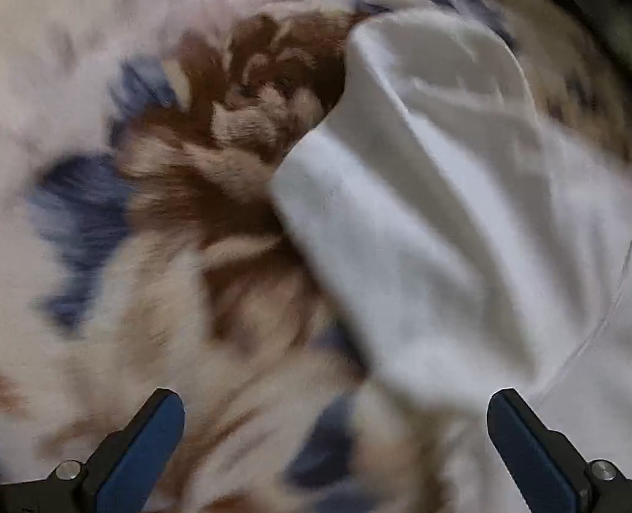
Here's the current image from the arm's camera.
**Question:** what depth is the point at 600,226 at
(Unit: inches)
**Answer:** 6.9 in

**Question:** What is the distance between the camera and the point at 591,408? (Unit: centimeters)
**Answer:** 15.5 cm

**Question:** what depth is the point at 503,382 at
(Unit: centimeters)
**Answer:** 14.8 cm

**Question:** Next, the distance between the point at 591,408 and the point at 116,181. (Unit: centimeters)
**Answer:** 30.8 cm

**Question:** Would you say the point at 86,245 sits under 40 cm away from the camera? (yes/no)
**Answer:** Yes

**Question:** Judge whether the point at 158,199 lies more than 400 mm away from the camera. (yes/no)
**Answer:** No

